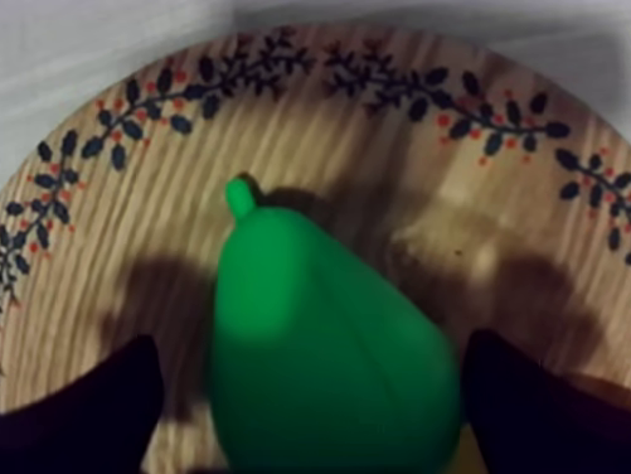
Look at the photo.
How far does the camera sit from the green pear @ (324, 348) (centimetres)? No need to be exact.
Roughly 10 centimetres.
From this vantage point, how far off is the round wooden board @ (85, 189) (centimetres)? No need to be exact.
Roughly 14 centimetres.
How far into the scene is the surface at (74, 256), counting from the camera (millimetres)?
Roughly 143 millimetres.
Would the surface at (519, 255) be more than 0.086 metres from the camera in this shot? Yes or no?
Yes.
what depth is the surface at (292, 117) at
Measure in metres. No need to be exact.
Roughly 0.14 metres.
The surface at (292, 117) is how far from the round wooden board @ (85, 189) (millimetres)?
Roughly 69 millimetres.
